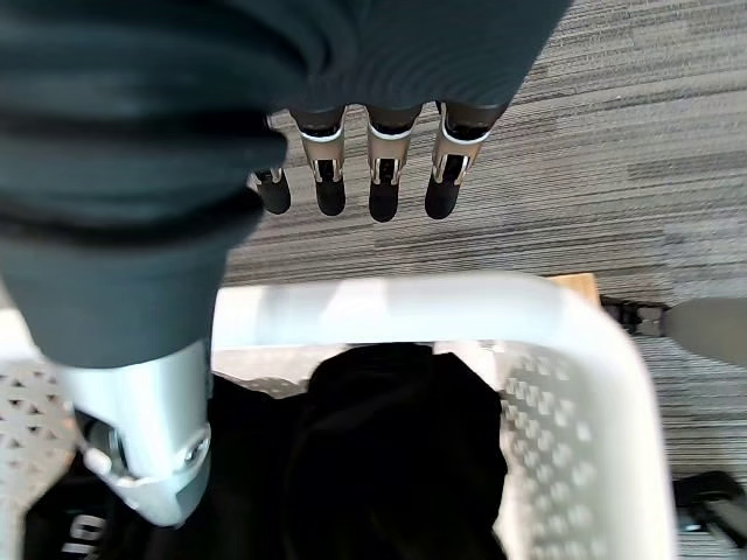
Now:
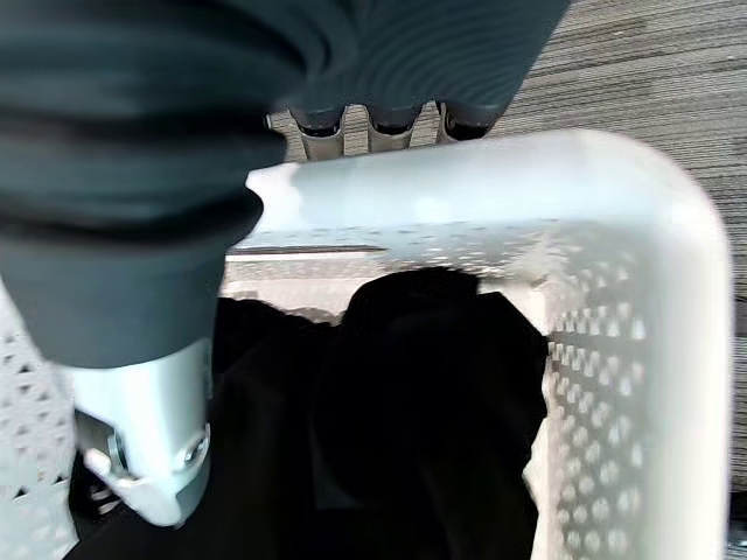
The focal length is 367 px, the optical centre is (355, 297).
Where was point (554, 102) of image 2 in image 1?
hidden
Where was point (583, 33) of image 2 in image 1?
hidden
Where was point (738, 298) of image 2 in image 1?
[654, 300]
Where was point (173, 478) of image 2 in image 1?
on the gripper
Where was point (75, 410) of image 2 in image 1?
on the gripper
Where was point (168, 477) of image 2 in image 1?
on the gripper
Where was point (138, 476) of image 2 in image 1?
on the gripper
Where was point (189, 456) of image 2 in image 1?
on the gripper
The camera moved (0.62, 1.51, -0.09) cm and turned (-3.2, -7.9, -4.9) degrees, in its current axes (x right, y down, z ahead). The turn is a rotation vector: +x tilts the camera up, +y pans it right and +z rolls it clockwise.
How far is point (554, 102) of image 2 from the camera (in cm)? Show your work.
Match in image 1: hidden, so can't triangulate
Estimated depth ~ 54.1 cm
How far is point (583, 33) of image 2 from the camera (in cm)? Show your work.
Match in image 1: hidden, so can't triangulate
Estimated depth ~ 52.7 cm
